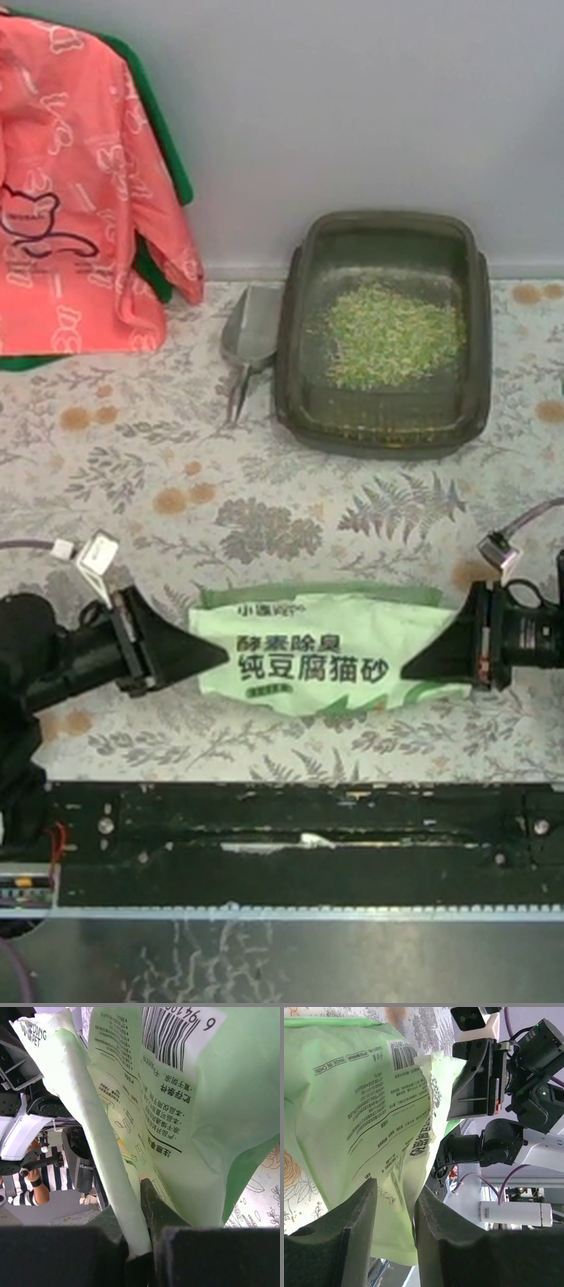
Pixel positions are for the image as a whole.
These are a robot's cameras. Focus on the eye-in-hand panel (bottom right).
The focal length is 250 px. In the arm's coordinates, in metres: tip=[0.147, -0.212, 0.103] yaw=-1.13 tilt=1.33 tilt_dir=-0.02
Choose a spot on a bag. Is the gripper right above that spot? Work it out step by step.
Bag: pixel (342, 1094)
Where the gripper would land: (286, 1184)
Gap right in the picture ≈ -0.013 m, ignoring height (the point only appears right of the landing spot because of the viewpoint)
Gap up in the picture ≈ 0.056 m
Picture right, in the arm's axes = (cos(yaw), sin(yaw)) = (cos(-1.13), sin(-1.13)) = (0.427, -0.904)
Picture up, in the arm's axes = (-sin(yaw), cos(yaw)) = (0.904, 0.427)
Move = gap right × picture right + gap up × picture up = -0.013 × (0.427, -0.904) + 0.056 × (0.904, 0.427) = (0.045, 0.036) m
Target = tip + move = (0.147, -0.212) + (0.045, 0.036) = (0.192, -0.176) m
Length of the move = √(0.045² + 0.036²) = 0.058 m
Lined up (within 0.02 m)? 0.058 ≥ 0.02, so no
